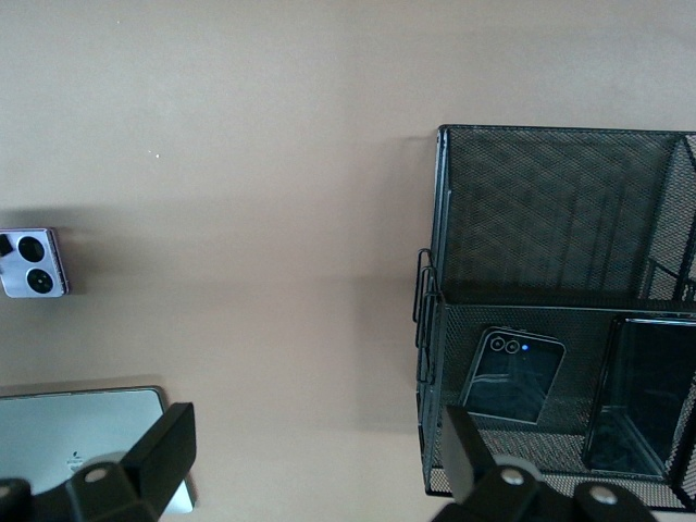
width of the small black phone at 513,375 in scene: 7.4 centimeters
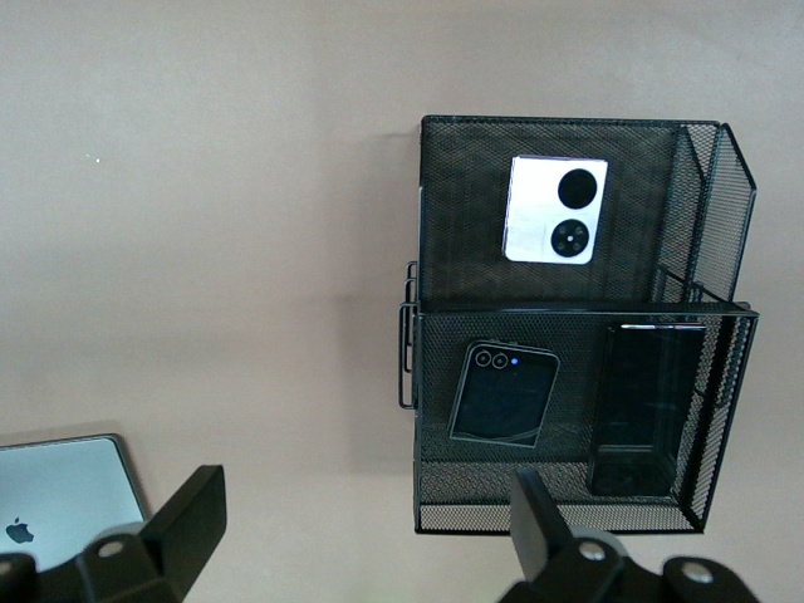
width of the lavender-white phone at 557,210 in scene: 7.4 centimeters
